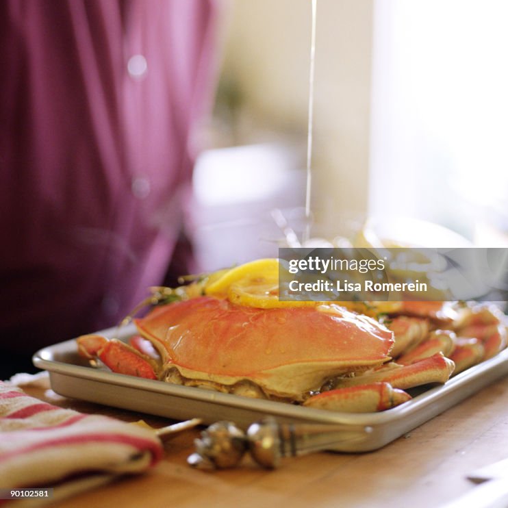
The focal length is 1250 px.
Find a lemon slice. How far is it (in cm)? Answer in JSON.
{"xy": [254, 286], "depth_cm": 84.4}
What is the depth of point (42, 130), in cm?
123.8
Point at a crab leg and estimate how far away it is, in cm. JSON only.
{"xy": [406, 373], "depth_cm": 75.6}
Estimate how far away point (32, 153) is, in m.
1.226
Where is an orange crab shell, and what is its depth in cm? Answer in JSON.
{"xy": [265, 344], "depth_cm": 75.0}
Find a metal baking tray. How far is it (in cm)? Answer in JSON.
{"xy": [250, 411], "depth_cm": 73.0}
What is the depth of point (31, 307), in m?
1.230
